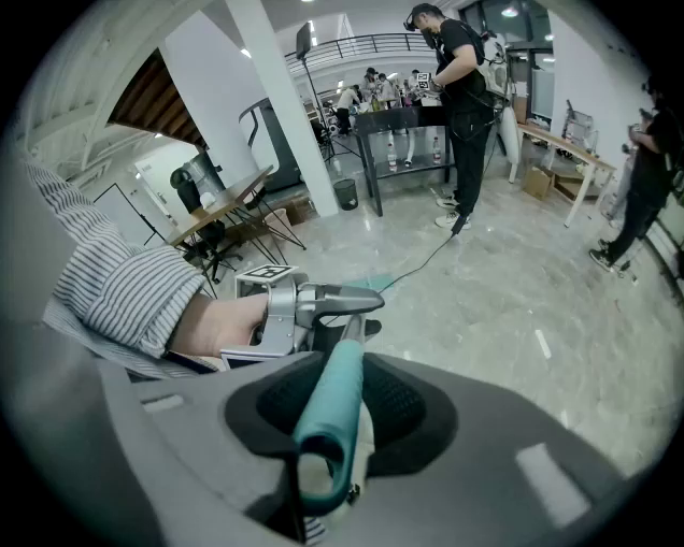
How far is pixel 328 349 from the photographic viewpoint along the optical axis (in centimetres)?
20.2

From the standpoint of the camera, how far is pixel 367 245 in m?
1.248

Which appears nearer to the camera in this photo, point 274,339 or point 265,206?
point 274,339

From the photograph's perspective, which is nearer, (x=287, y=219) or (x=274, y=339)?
(x=274, y=339)

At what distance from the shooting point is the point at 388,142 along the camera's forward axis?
1073 mm

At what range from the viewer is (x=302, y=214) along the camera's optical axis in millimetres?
1682

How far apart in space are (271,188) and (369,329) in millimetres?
2197

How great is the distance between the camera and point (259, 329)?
0.151m

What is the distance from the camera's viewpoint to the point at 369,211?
5.094ft

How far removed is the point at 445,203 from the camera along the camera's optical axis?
1.303 metres

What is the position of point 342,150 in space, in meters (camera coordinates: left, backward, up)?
(-0.006, -1.748, 1.543)

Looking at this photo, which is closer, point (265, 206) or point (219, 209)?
point (219, 209)

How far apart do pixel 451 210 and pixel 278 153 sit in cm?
188.1

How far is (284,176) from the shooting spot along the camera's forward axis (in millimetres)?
1707

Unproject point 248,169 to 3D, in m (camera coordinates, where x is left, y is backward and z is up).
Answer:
(1.121, -1.592, 1.257)

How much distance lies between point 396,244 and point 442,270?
15.31 inches

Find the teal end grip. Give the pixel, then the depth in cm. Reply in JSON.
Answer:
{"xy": [340, 370], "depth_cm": 9.6}

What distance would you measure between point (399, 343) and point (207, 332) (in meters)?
0.817
